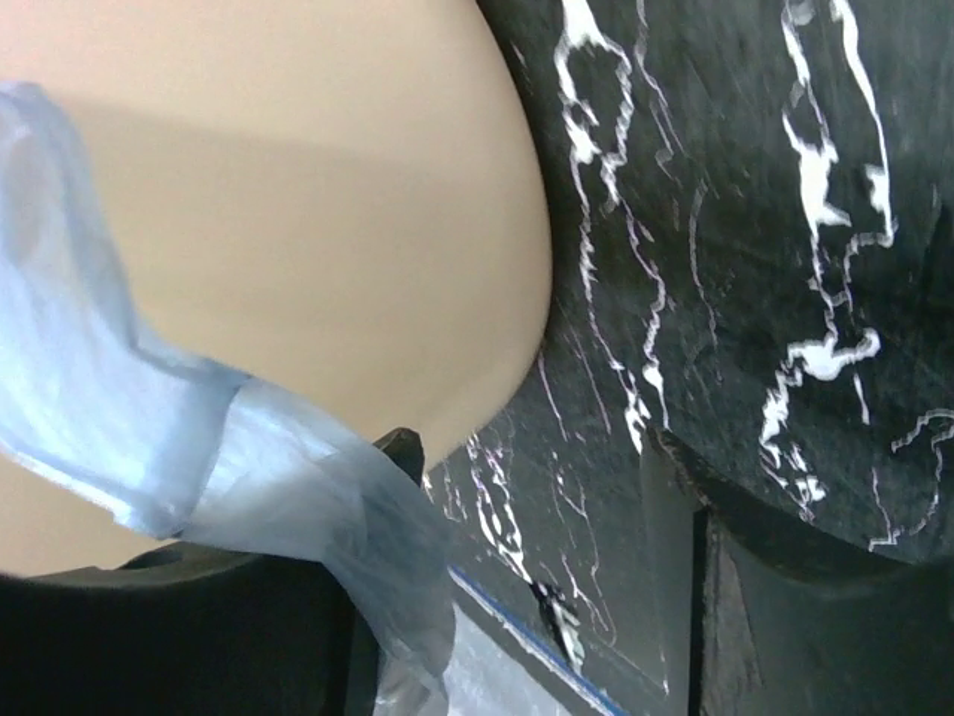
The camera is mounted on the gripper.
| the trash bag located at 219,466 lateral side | Left. |
